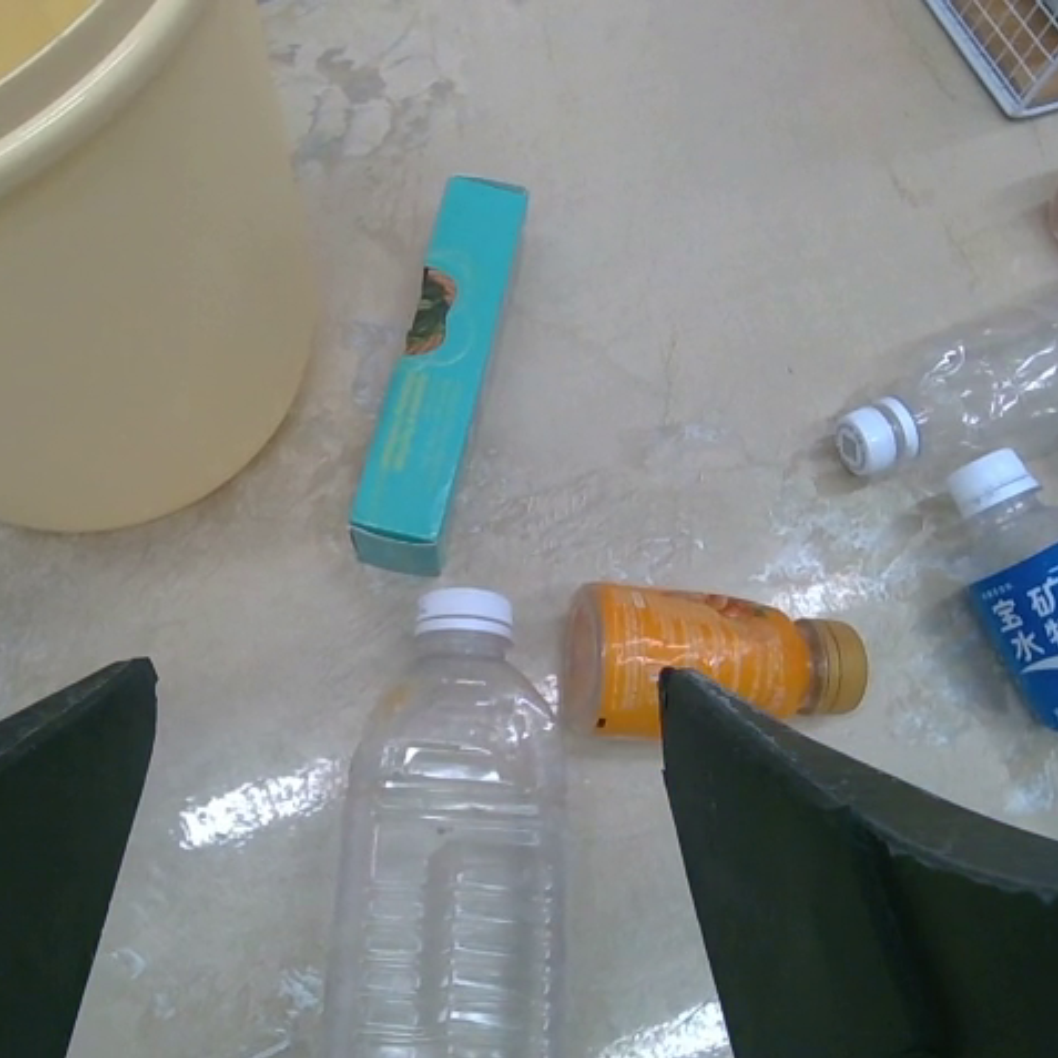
**Question:** Depth-wise, the pale yellow bin at pixel (21,267) or the teal box at pixel (400,515): which comes first?
**Answer:** the pale yellow bin

**Question:** Set the gripper width for the teal box at pixel (400,515): how wide is it?
**Answer:** ~3.8 cm

**Question:** Say the depth of the orange bottle at pixel (626,633).
**Answer:** ~33.0 cm

